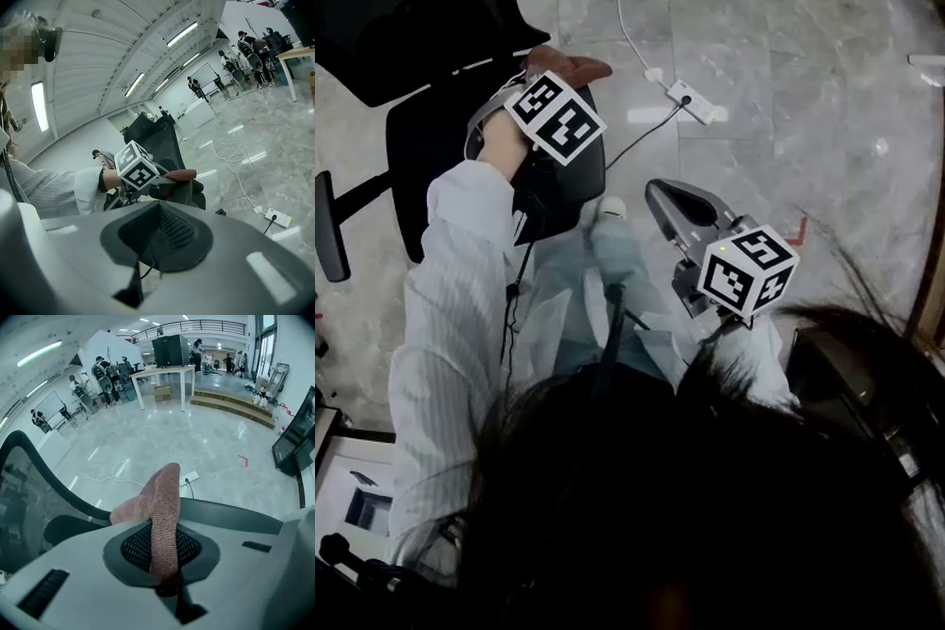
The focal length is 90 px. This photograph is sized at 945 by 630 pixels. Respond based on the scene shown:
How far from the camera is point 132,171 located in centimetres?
17.8

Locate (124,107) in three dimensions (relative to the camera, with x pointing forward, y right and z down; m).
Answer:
(4.600, -1.824, -2.736)

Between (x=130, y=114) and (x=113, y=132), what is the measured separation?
1.718 meters

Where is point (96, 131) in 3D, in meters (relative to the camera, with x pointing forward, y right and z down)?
(3.216, -2.397, -1.004)

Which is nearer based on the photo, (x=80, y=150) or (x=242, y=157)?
(x=242, y=157)

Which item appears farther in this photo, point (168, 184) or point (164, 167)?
point (164, 167)

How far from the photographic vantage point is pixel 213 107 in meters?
2.983

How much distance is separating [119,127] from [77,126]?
1.856 m

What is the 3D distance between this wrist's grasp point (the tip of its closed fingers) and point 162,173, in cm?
21.3

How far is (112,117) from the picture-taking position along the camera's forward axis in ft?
13.119

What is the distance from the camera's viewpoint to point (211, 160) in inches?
49.54

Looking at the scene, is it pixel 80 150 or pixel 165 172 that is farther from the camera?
pixel 80 150

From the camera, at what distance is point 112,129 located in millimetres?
3780

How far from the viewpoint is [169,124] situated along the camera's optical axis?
572 millimetres

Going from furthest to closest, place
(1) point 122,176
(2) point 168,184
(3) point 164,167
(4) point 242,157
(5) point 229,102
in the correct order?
(5) point 229,102, (4) point 242,157, (3) point 164,167, (2) point 168,184, (1) point 122,176

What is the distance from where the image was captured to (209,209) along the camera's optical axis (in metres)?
0.784

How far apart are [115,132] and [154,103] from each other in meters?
3.091

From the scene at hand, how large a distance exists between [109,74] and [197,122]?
3033 mm

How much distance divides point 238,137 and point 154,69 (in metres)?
4.281

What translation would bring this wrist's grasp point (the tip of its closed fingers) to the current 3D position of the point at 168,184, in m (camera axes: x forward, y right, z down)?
(0.170, 0.035, 0.032)

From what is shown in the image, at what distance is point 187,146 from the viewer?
7.287ft

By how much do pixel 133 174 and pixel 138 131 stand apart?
582 millimetres

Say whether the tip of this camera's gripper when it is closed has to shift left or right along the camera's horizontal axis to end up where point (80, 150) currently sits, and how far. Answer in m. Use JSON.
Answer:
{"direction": "left", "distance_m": 2.580}

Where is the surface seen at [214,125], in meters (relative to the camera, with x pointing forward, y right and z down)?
(1.985, 1.392, -0.789)

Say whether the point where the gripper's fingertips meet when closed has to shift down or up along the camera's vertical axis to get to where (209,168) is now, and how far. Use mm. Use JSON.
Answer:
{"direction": "down", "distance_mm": 112}

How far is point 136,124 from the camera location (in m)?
0.680

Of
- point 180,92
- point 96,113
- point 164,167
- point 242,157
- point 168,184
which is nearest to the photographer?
point 168,184
